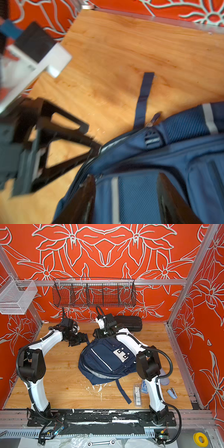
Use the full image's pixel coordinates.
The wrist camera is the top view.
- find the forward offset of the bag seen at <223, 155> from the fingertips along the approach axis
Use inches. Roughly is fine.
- About 2 inches, forward only.
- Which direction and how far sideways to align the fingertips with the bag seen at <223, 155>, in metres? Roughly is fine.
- Maybe 0.13 metres to the right.
